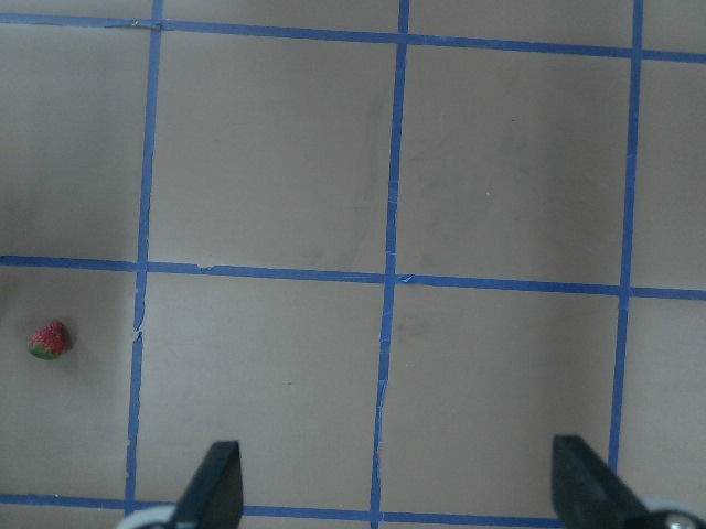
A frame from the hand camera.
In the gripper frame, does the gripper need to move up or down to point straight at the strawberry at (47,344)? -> down
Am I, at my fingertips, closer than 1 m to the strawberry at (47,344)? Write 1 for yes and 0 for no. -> 1
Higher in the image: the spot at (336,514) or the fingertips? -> the fingertips
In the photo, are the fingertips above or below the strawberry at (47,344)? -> below
